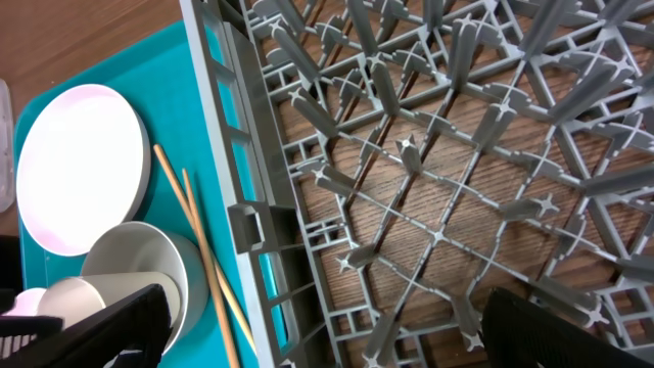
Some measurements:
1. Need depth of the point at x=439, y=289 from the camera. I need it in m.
Estimated at 0.237 m.
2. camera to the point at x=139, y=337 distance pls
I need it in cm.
Approximately 8.1 cm.
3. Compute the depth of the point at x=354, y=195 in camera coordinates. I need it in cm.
Roughly 27.1 cm from the viewpoint.
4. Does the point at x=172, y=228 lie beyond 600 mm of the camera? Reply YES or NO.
NO
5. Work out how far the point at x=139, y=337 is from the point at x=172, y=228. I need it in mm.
Around 267 mm, point to point.
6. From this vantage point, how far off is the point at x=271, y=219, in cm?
Depth: 22.6 cm.
